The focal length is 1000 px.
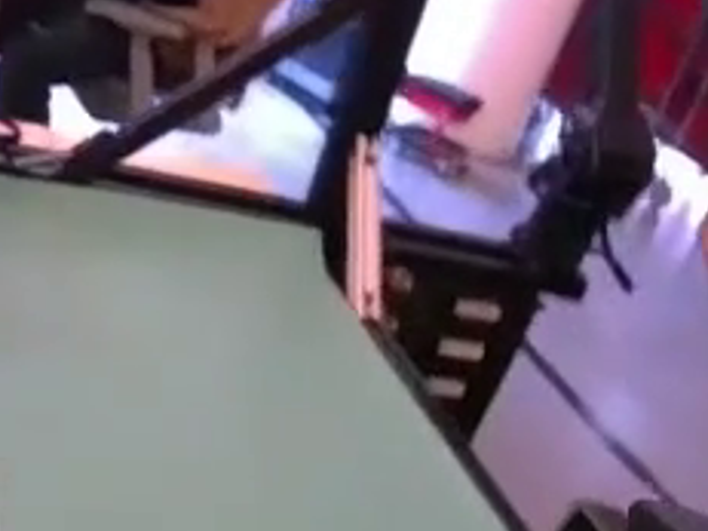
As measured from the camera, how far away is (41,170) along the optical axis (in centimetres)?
77.6

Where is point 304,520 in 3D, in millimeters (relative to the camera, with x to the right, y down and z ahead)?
(-26, 130, 497)

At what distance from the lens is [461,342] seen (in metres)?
0.974

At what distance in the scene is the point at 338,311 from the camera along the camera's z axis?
73.8 cm

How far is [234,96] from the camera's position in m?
0.858

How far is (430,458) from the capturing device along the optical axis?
0.595 meters

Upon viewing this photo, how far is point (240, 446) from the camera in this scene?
1.765 feet

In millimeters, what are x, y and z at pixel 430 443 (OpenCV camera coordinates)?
(45, 109, 610)

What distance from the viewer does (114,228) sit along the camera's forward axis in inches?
28.98

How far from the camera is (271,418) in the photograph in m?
0.574

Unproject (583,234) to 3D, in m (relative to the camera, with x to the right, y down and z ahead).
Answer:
(0.206, -0.025, 0.957)

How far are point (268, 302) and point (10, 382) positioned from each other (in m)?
0.232

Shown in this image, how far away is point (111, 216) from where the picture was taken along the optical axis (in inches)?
29.58
